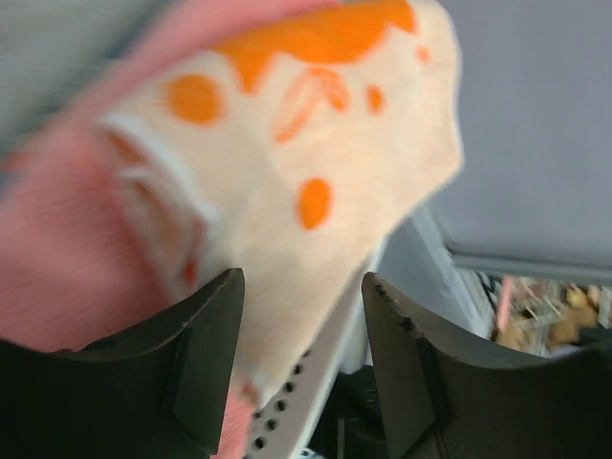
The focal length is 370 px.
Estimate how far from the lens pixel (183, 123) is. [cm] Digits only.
11.3

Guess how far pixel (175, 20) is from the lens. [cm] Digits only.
13.5

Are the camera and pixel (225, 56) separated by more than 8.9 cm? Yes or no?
yes

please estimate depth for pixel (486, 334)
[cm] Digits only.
70.4

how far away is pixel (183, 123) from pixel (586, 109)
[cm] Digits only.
36.2

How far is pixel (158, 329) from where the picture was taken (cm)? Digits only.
8.5

